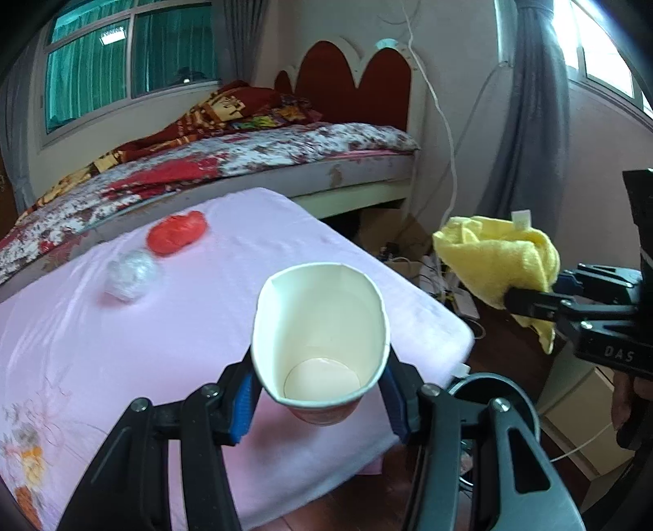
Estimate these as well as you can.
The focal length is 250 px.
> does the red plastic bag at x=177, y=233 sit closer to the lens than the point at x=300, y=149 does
Yes
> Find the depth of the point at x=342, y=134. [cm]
74.5 centimeters.
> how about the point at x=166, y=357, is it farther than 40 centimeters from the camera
No
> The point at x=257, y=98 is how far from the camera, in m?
It's roughly 1.114 meters from the lens.
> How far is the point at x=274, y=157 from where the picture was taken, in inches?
Approximately 24.1 inches.
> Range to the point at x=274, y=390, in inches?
Somewhere near 3.4 inches.
